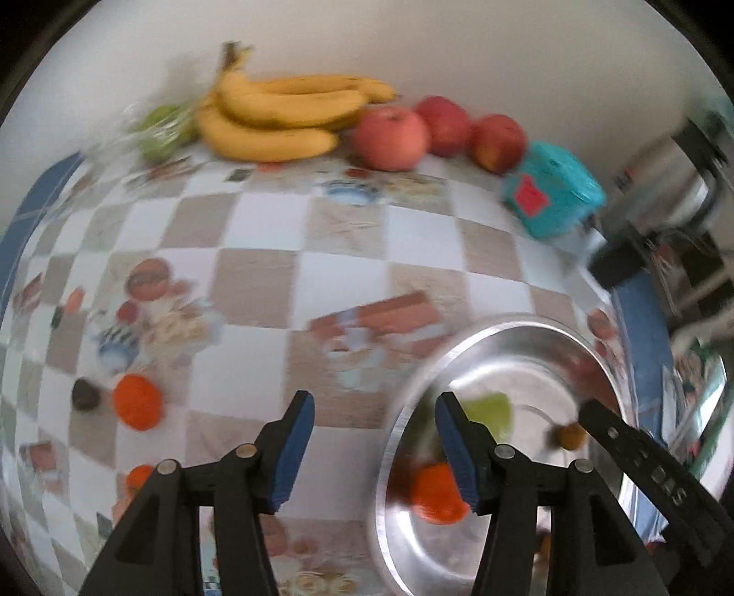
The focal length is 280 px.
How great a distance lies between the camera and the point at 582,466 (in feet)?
0.199

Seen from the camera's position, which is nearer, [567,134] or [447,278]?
[447,278]

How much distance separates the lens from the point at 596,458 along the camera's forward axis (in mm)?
175

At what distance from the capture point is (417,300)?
0.210 meters

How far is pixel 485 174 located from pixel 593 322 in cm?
21.9

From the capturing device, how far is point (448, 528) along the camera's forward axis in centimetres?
15.0

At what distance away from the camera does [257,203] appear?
0.718 feet

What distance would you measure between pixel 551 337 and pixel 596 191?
0.570 feet

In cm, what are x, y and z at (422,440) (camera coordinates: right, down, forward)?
(3.2, 7.6, 16.8)

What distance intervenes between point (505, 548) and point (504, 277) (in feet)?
0.759

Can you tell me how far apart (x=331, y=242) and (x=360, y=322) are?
0.070m

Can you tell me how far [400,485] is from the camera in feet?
0.491

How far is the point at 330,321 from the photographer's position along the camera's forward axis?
0.193m

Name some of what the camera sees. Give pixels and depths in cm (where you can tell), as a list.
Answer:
- dark plum [85,394]
- orange fruit [138,408]: 12.4 cm
- bag [161,126]

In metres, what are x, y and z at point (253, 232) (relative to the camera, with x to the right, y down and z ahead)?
(-0.097, -0.074, 0.208)

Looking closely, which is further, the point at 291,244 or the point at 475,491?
the point at 291,244

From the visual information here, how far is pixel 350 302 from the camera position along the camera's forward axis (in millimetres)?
200

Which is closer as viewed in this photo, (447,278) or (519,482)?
(519,482)
